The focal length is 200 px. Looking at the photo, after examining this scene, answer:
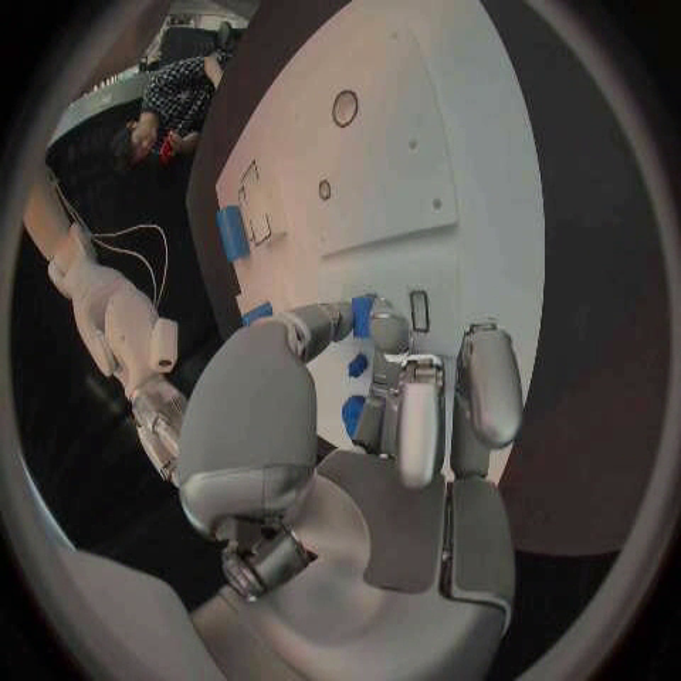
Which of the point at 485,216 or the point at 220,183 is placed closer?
the point at 485,216

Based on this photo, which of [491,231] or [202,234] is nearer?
[491,231]

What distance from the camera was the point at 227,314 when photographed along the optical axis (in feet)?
1.420

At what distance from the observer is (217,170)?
0.817ft

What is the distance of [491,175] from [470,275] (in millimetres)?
49

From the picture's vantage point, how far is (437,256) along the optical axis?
4.11 inches

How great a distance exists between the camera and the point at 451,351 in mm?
116

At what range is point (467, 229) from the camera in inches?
3.47

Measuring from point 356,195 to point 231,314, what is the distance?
1.293 ft

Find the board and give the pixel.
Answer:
(426, 128)

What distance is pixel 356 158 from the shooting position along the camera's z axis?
0.352 ft

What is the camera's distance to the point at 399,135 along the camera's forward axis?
0.283 ft

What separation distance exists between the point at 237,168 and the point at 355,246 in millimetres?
217

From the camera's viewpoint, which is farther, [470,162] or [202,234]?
[202,234]

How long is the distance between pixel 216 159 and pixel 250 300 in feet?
0.751

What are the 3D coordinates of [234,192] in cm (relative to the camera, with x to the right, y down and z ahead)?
(-16.0, -17.4, 22.5)

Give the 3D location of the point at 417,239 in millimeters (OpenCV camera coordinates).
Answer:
(47, -50, 109)

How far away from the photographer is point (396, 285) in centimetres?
12.8
